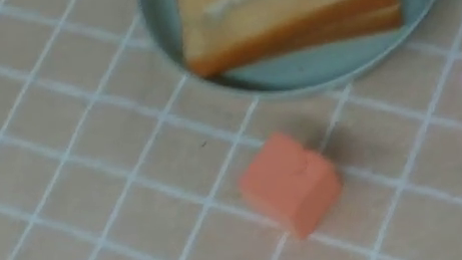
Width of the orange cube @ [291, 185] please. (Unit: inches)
roughly 1.8 in
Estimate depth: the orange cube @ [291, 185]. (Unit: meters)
roughly 0.450 m
